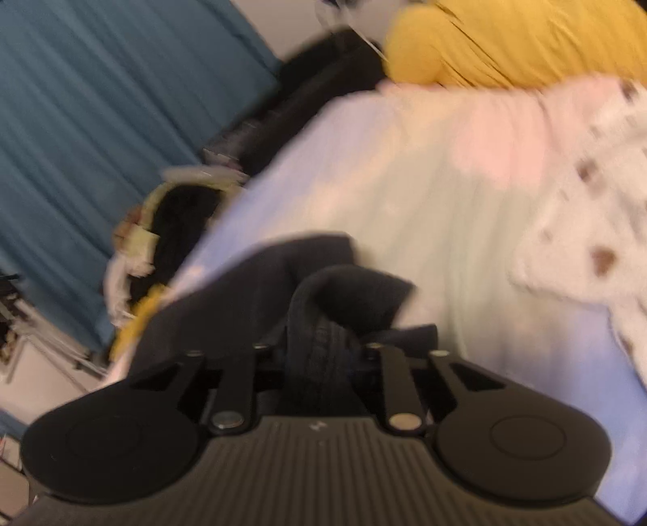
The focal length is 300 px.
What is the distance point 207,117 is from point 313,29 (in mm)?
656

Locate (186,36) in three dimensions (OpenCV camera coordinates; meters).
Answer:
(-0.655, -1.097, 1.060)

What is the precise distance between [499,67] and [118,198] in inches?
56.53

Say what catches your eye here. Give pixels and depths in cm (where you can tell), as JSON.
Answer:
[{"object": "yellow garment", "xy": [526, 41], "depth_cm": 26.5}, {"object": "white spotted garment", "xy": [586, 202]}, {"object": "blue bed sheet", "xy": [297, 175], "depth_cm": 39.4}]

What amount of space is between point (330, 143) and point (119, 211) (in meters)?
1.20

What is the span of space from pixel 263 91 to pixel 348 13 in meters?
0.69

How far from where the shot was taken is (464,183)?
9.15 inches

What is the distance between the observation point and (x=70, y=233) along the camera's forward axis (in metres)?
1.01

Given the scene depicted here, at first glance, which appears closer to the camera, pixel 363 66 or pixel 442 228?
pixel 442 228

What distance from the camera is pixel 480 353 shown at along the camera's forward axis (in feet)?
0.54

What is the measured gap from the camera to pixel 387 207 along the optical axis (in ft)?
0.87

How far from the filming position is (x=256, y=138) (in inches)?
29.74

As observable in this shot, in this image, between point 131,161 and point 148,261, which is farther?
point 131,161

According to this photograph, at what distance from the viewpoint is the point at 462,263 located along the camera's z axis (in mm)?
201

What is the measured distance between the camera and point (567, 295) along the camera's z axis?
14.0cm

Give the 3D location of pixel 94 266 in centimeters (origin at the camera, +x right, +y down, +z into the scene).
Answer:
(-105.2, 2.1, 111.6)

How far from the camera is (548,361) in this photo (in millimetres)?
133

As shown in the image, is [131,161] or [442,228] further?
[131,161]
